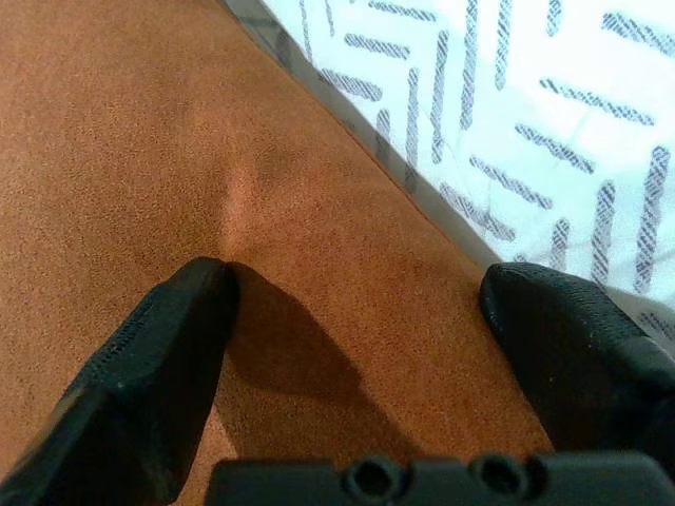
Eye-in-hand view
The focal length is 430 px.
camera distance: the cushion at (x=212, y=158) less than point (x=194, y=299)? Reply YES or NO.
NO
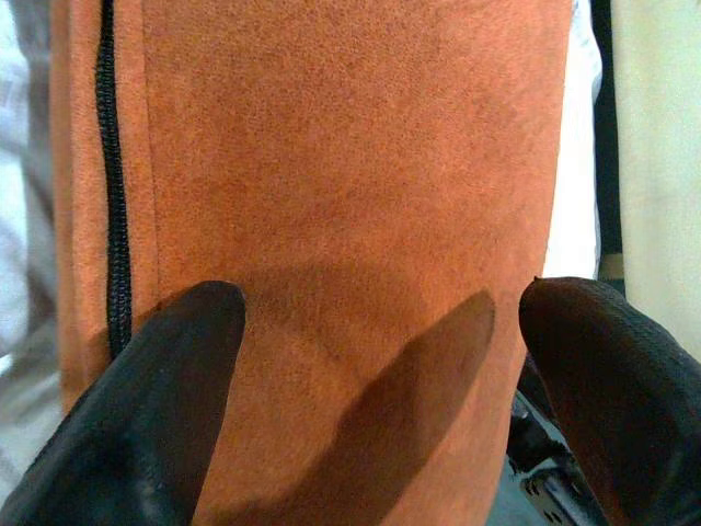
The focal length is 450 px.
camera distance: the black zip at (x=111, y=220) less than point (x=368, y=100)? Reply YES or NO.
YES
